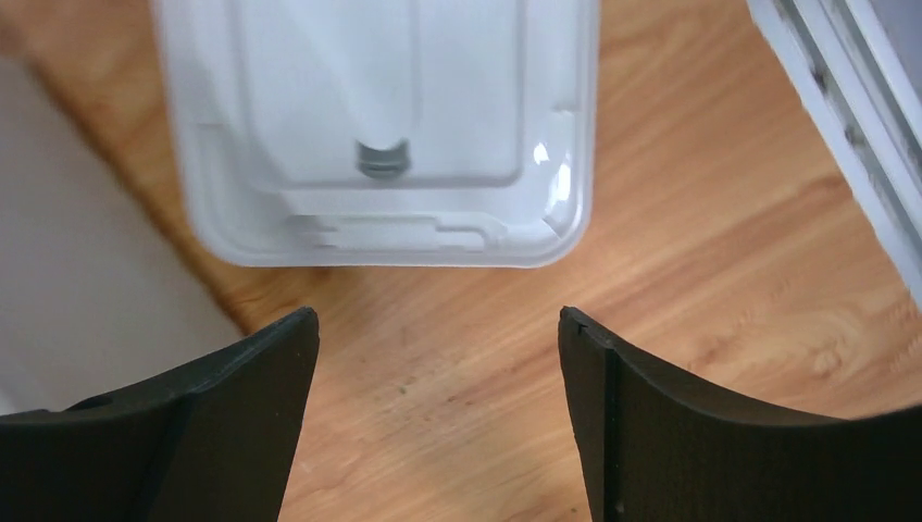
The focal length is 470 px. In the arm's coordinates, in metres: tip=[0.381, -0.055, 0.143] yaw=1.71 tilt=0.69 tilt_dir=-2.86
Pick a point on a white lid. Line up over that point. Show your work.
White lid: pixel (449, 78)
Spot straight below the gripper: (472, 254)
Offset right in the picture ≈ -0.012 m
Offset up in the picture ≈ 0.095 m
Picture right, in the arm's axes = (cos(yaw), sin(yaw)) = (cos(1.71), sin(1.71)) = (-0.139, 0.990)
Picture up, in the arm's axes = (-sin(yaw), cos(yaw)) = (-0.990, -0.139)
Move = offset right · picture right + offset up · picture up = -0.012 · (-0.139, 0.990) + 0.095 · (-0.990, -0.139) = (-0.092, -0.025) m
Goal = tip + move = (0.381, -0.055) + (-0.092, -0.025) = (0.289, -0.080) m
Distance to move = √((-0.092)² + (-0.025)²) = 0.095 m
Lined up before moving (within 0.02 m)? 0.095 ≥ 0.02, so no
